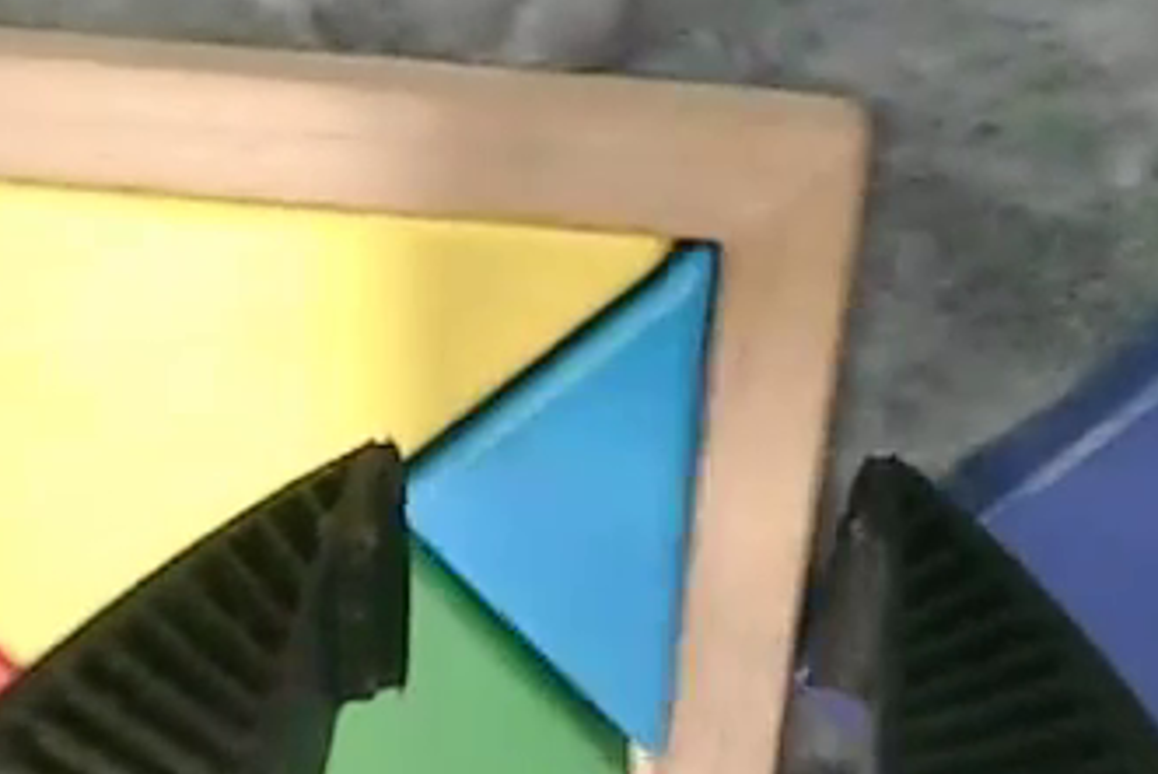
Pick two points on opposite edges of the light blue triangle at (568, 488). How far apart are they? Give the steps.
Physical span ≈ 2.3 cm
Edge pixels: (415, 473), (689, 501)
Span in pixels = √((689 - 415)² + (501 - 473)²) = 275 px
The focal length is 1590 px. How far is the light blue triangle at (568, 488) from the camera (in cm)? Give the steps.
Distance = focal length × physical span / span in pixels = 1590 × 2.3 / 275 = 13.3 cm
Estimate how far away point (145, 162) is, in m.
0.13
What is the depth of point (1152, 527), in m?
0.13
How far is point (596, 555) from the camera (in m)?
0.13
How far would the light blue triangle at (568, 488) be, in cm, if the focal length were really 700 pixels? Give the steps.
Distance = focal length × physical span / span in pixels = 700 × 2.3 / 275 = 5.9 cm
